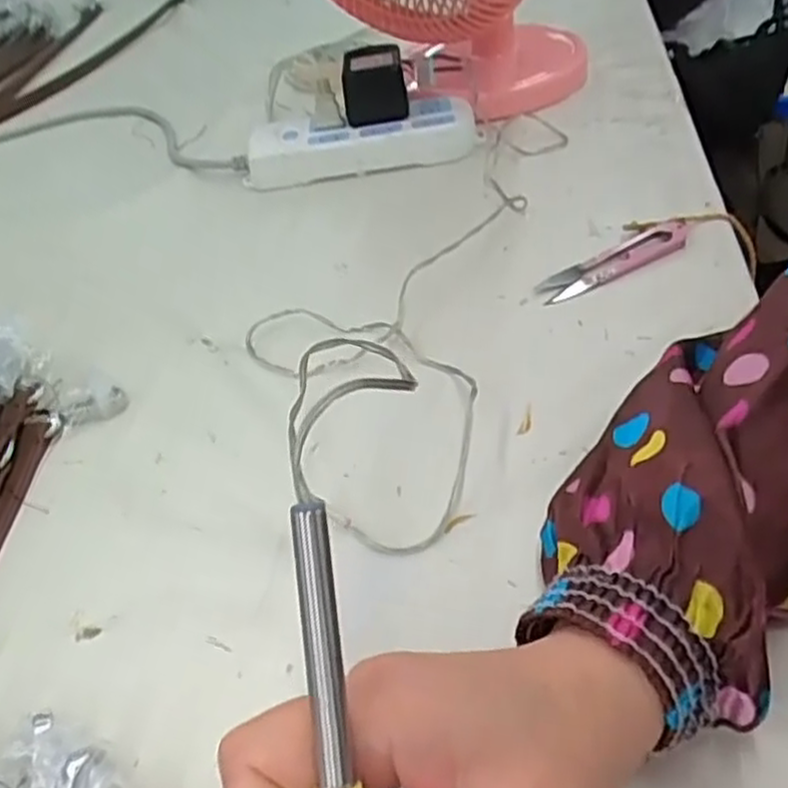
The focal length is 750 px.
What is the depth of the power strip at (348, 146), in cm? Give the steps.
Edges: (247, 159), (474, 125)
True span: about 19.2 cm
Span in pixels = sqrt((474 - 247)^2 + (159 - 125)^2) = 230 px
Depth = focal length * true span / span in pixels = 750 * 19.2 / 230 = 62.6 cm
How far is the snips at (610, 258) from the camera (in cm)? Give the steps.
Edges: (536, 294), (686, 223)
True span: about 10.0 cm
Span in pixels = sqrt((686 - 536)^2 + (294 - 223)^2) = 166 px
Depth = focal length * true span / span in pixels = 750 * 10.0 / 166 = 45.2 cm
